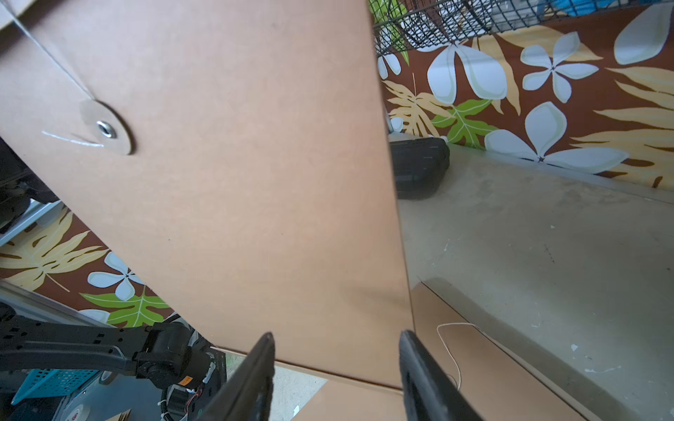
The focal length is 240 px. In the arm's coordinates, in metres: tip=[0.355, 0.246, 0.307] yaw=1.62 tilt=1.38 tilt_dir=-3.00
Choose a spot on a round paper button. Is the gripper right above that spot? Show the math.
Round paper button: pixel (105, 127)
Spot straight below the gripper: below the picture
Offset right in the picture ≈ -0.078 m
Offset up in the picture ≈ 0.072 m
Picture right, in the arm's axes = (cos(yaw), sin(yaw)) = (cos(1.62), sin(1.62)) = (-0.049, 0.999)
Picture up, in the arm's axes = (-sin(yaw), cos(yaw)) = (-0.999, -0.049)
Move = offset right · picture right + offset up · picture up = -0.078 · (-0.049, 0.999) + 0.072 · (-0.999, -0.049) = (-0.068, -0.081) m
New position = tip + move = (0.355, 0.246) + (-0.068, -0.081) = (0.287, 0.165) m
Length of the move = √((-0.068)² + (-0.081)²) = 0.106 m
Lined up (within 0.02 m)? 0.106 ≥ 0.02, so no
